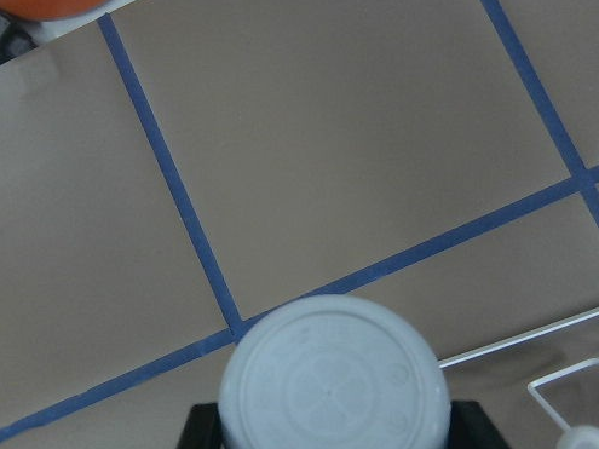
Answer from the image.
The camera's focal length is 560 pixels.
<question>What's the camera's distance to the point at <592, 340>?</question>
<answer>About 34.0 cm.</answer>
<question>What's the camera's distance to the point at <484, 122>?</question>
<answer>About 36.1 cm.</answer>
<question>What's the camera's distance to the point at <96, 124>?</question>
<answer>About 38.5 cm.</answer>
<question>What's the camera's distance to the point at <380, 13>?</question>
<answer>About 37.4 cm.</answer>
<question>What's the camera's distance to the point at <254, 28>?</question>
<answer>About 38.1 cm.</answer>
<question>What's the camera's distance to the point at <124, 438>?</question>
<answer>About 36.0 cm.</answer>
